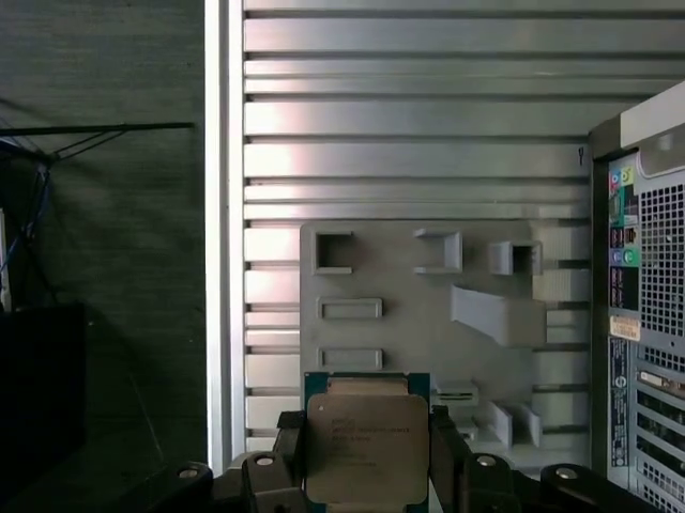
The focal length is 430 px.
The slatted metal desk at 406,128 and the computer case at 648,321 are 26.0 centimetres apart.
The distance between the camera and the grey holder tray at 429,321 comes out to 39.3 centimetres.
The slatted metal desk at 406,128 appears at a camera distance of 40.0 centimetres.
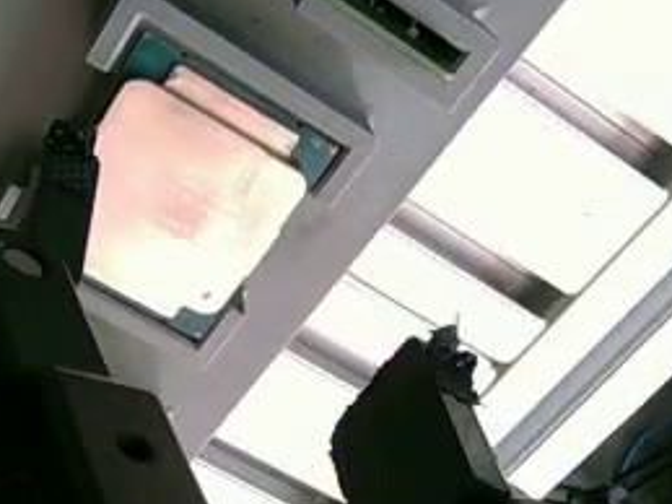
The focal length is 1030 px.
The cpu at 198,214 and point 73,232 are 8.5 centimetres apart.
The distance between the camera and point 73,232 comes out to 12.5 centimetres.
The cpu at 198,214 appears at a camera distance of 20.9 centimetres.
